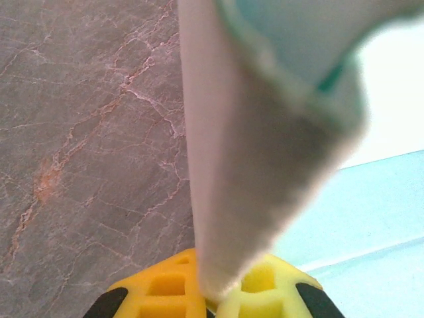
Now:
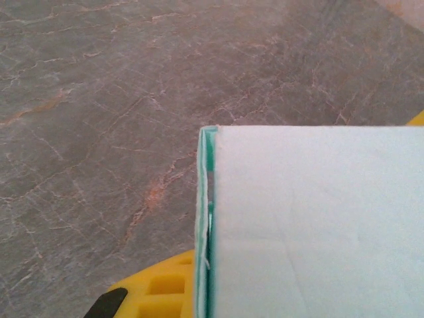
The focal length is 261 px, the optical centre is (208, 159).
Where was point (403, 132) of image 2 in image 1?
moved
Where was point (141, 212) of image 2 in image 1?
[30, 210]
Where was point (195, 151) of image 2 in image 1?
[101, 107]
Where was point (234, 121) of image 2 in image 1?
[152, 52]
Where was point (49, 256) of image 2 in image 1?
out of view
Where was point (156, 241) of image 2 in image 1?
[54, 244]
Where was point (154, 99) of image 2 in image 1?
[35, 50]
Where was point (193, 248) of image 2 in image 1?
[107, 239]
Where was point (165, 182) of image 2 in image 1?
[61, 160]
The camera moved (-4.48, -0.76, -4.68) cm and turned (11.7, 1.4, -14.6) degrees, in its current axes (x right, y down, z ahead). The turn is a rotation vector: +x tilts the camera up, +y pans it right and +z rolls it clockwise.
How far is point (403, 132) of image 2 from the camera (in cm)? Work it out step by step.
In image 1: it moved, so can't triangulate
Depth ≈ 5.5 cm
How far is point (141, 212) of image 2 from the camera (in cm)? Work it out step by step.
In image 1: (30, 210)
Lens distortion: small
Without the rotation = (30, 210) rotated by (-11.7, -1.4, 14.6) degrees = (-2, 217)
Shift in x = -2 - 141 = -143 px
Pixels from centre = -2 - 208 = -210 px
Depth = (focal length × move right - pixels from centre × move ahead) / shift = (261 × (-4.48) - (-210) × (-4.68)) / (-143) = (-1169.28 - 982.8) / (-143) = -2152.08 / (-143) = 15.0 cm
